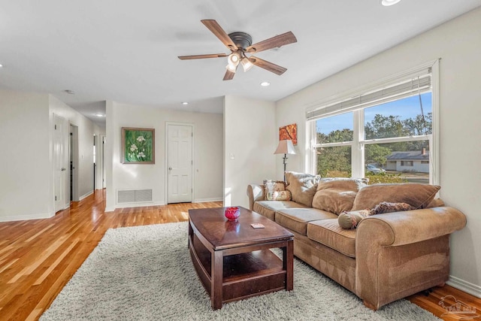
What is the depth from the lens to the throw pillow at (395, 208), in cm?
185.0
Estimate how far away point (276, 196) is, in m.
3.44
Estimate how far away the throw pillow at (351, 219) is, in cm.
191.7
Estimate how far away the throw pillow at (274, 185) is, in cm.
354.7
